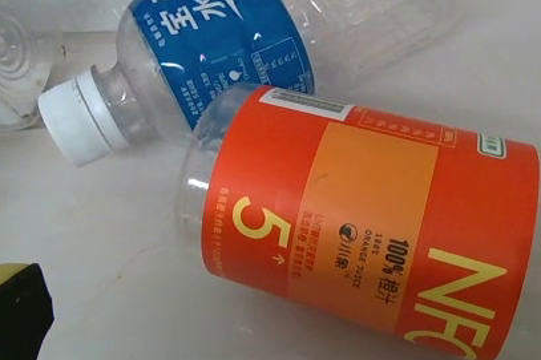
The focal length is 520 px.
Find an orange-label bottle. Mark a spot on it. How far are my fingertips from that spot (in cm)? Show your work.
Where the fingertips would meet: pixel (301, 293), depth ≈ 9.4 cm
Orange-label bottle: pixel (370, 233), depth ≈ 11.9 cm
Forward = object depth - fingertip depth = 11.9 - 9.4 = 2.5 cm
Right of the fingertips ≈ 1.6 cm
Down from the fingertips ≈ -0.5 cm
Distance = √(forward² + right² + down²) = √(2.5² + 1.6² + (-0.5)²) = 3.0 cm
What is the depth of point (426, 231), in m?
0.12
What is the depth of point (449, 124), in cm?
20.1
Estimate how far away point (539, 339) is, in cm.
14.9
